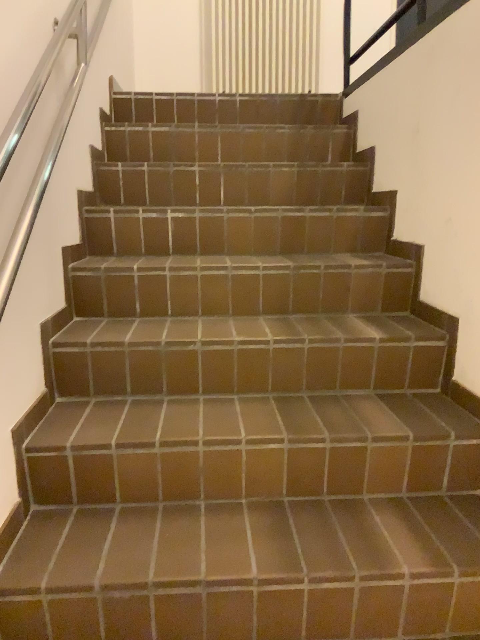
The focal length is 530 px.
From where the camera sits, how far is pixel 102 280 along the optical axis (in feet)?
5.79

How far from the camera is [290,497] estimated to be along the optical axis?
135 cm

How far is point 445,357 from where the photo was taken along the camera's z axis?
5.26 ft

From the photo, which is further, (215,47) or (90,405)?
(215,47)

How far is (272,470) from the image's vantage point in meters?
1.34

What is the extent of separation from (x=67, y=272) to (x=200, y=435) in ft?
2.37

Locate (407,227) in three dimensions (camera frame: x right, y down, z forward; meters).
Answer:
(0.60, -0.30, 1.90)

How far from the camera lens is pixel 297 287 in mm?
1814

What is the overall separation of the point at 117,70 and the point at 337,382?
7.74ft

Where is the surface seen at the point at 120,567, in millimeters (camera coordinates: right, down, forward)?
(-244, 523, 1094)

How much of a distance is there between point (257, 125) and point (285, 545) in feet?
6.68

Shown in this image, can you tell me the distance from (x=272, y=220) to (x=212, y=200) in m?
0.30

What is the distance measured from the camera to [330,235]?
2.05m

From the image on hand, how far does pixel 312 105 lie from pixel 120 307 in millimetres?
1661

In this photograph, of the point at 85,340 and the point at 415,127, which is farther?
the point at 415,127

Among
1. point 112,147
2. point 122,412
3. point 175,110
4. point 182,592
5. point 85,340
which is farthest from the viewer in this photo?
point 175,110

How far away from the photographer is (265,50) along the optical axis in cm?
369

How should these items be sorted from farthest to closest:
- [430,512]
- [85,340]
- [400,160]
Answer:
[400,160] > [85,340] > [430,512]

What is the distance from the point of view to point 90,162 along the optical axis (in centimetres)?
220

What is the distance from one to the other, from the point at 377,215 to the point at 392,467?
40.9 inches

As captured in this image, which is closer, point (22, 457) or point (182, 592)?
point (182, 592)

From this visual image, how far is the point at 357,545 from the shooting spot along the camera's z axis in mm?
1163

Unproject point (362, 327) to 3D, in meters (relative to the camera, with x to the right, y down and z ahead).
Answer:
(0.39, 0.05, 1.67)
